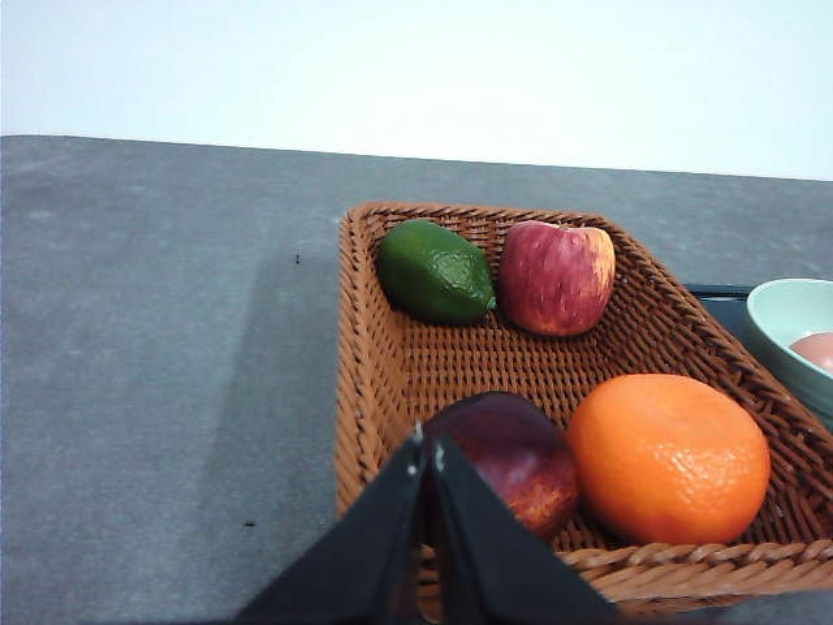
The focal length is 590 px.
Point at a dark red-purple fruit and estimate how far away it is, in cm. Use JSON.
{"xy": [510, 458], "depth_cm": 20.5}
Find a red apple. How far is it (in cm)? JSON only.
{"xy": [556, 276], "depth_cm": 33.9}
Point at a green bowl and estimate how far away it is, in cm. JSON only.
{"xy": [797, 319], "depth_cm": 37.7}
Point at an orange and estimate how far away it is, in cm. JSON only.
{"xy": [667, 456], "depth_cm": 21.5}
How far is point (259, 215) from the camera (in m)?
0.525
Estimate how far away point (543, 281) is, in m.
0.342
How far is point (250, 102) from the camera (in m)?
0.659
